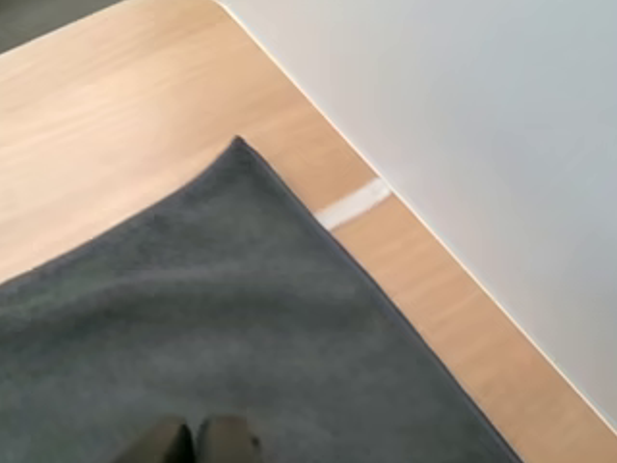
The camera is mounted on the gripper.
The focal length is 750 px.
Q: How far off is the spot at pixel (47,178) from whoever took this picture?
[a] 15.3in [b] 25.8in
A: a
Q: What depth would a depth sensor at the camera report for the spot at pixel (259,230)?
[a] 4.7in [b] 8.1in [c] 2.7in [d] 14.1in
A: d
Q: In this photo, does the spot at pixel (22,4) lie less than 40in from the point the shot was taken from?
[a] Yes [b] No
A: b
